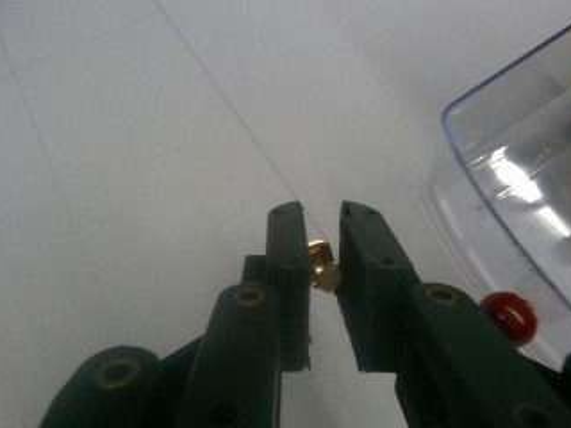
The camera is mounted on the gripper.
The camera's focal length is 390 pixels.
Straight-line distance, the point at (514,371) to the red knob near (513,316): 0.075 m.
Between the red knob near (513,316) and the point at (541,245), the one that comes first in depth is the red knob near (513,316).
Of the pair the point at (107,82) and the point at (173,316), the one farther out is the point at (107,82).
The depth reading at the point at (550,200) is 0.169 m.
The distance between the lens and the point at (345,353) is 0.146 m.
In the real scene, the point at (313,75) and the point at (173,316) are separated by 0.139 m, point to point.
